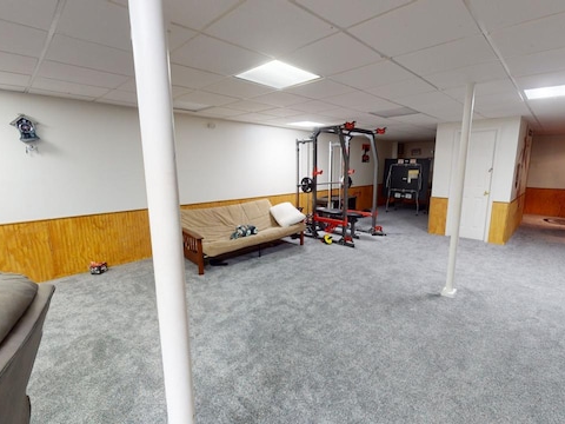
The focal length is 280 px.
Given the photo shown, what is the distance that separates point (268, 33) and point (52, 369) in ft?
8.75

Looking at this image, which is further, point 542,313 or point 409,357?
point 542,313

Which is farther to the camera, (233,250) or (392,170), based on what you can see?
(392,170)

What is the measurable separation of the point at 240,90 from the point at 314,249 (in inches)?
104

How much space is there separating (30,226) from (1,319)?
3.31 m

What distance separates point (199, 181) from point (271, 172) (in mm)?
1623

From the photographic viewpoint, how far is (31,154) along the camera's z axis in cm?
336

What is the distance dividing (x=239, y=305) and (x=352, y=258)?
196 cm

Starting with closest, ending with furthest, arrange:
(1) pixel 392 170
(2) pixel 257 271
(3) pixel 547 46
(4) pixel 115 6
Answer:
1. (4) pixel 115 6
2. (3) pixel 547 46
3. (2) pixel 257 271
4. (1) pixel 392 170

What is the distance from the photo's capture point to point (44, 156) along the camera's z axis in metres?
3.43

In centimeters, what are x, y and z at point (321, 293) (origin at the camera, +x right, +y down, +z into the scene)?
(43, 87, 295)

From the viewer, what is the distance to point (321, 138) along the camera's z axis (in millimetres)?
6955

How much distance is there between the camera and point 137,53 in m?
0.92

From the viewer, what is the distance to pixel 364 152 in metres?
8.03

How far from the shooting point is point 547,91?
9.66ft

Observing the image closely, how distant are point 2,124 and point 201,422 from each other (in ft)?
12.2

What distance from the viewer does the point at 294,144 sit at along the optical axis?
6.26 m

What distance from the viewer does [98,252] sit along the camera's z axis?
153 inches

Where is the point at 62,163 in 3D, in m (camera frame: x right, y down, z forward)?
(-2.68, -0.60, 3.56)

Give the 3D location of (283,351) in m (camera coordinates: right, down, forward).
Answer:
(0.01, 1.04, 2.07)

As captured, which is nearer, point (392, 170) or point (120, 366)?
point (120, 366)

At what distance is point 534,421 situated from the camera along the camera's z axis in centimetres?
144

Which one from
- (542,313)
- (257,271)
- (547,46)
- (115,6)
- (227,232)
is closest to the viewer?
(115,6)
